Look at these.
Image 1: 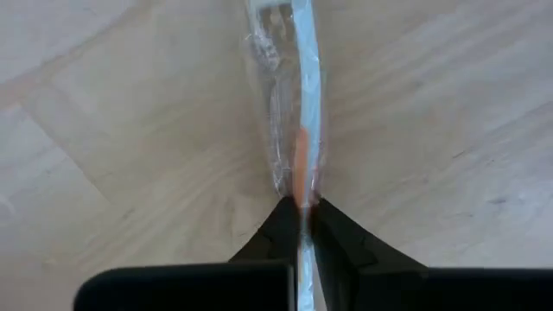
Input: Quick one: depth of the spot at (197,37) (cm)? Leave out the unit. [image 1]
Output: 8.5
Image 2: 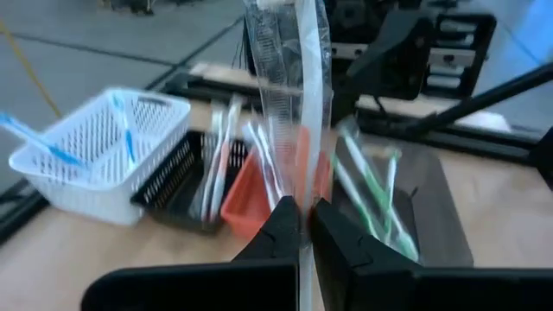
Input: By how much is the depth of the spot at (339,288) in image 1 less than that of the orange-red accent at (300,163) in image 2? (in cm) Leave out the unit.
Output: 2.9
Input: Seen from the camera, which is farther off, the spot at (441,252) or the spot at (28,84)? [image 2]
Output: spot at (28,84)
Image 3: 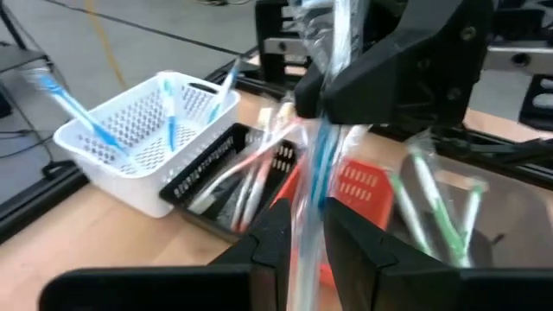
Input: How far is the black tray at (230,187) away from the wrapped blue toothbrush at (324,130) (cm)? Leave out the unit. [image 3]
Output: 25.1
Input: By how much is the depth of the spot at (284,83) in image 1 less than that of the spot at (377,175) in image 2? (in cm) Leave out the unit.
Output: 27.1
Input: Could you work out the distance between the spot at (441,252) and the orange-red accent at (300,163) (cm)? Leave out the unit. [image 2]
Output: 30.1
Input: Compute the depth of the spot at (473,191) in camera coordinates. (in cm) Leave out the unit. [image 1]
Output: 10.5
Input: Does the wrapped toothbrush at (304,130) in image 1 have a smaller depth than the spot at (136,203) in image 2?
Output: Yes
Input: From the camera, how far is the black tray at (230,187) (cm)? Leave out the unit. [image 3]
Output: 33.8
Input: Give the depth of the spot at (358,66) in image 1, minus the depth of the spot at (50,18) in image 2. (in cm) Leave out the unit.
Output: -335.4
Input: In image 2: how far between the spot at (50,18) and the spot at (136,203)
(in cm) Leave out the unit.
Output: 447.7
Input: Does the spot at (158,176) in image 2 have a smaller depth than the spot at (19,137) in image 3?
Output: Yes
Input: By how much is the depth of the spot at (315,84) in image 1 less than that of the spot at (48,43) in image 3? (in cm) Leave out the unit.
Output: 266.8
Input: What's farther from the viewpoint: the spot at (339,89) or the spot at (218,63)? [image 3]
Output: spot at (218,63)
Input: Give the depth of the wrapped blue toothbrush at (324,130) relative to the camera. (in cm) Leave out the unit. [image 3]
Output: 10.3
